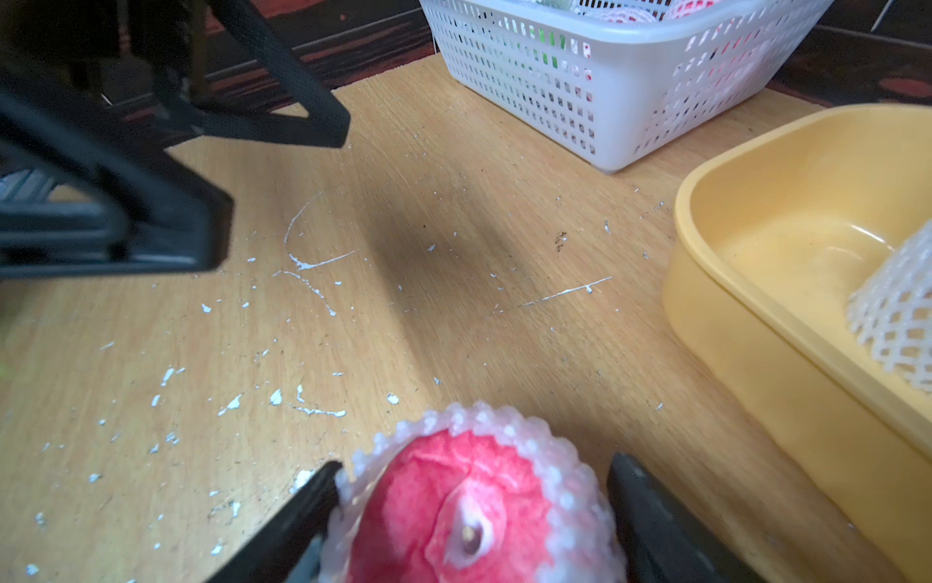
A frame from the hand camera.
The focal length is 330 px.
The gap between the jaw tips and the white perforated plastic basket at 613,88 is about 9 inches.
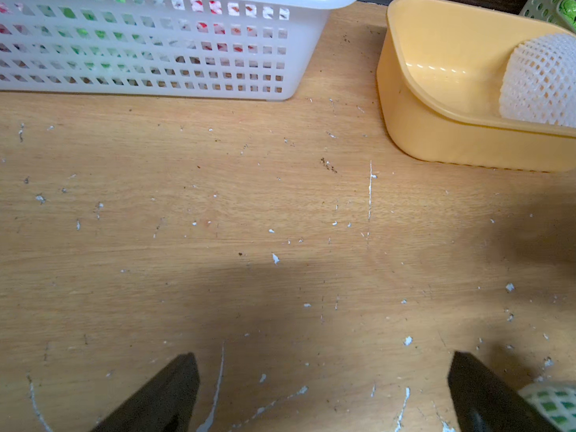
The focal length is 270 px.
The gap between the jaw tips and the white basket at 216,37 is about 8 inches.
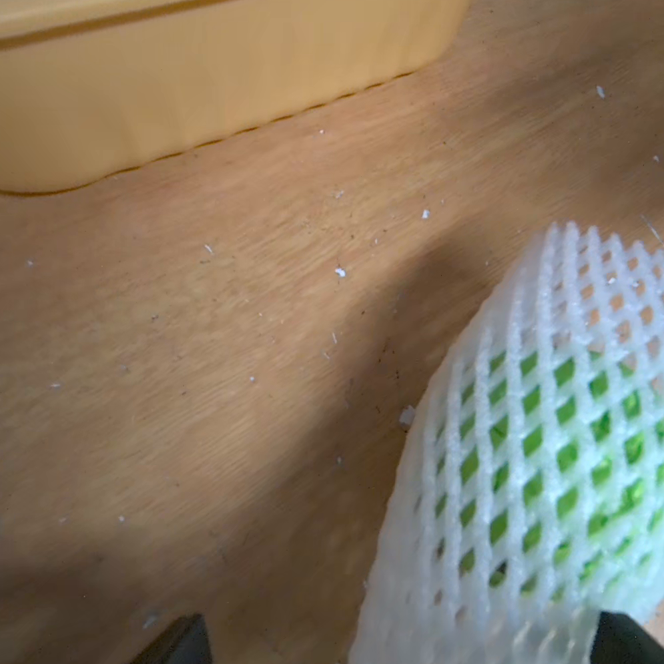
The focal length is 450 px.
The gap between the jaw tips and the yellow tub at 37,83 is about 6 inches.
